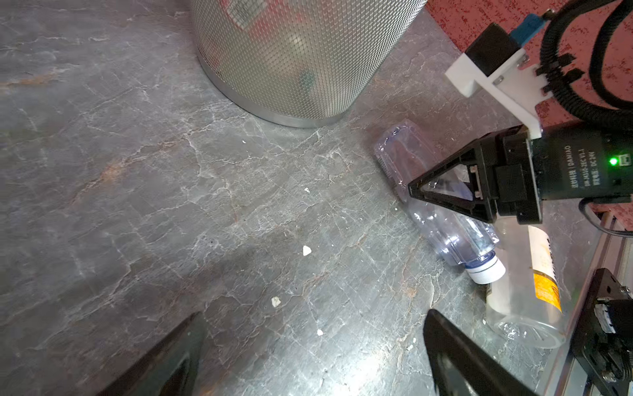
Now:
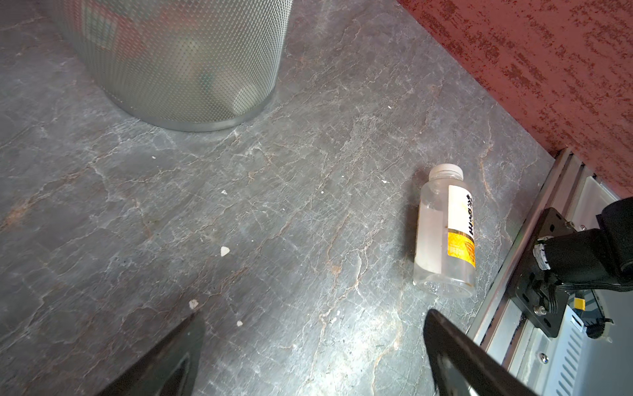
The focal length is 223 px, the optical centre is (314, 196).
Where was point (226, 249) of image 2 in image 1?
[308, 250]
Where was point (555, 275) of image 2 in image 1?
[620, 340]
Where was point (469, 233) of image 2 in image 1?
[554, 278]
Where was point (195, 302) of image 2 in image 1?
[277, 300]
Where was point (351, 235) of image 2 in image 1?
[424, 259]
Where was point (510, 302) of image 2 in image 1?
[576, 363]
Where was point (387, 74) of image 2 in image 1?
[449, 108]
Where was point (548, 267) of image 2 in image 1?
[613, 331]
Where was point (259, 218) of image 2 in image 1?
[339, 223]
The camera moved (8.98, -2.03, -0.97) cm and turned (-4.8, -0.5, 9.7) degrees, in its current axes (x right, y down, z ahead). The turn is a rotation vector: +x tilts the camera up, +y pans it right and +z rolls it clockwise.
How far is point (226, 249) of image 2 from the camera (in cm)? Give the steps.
Match in image 1: (308, 250)
Lens distortion: small
With the camera's turn undone = (308, 250) rotated by (4.8, 0.5, -9.7) degrees = (317, 231)
Disparity in x = 317 - 226 = 91 px
Pixels from centre = 317 - 314 = 3 px
Depth = (focal length × move right - pixels from centre × move ahead) / disparity = (223 × 8.98 - 3 × (-0.97)) / 91 = (2002.54 - (-2.91)) / 91 = 2005.45 / 91 = 22.0 cm
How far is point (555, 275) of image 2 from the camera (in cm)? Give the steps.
Match in image 1: (620, 340)
Lens distortion: small, but non-square pixels can throw off triangulation
Estimated depth ≈ 29.8 cm
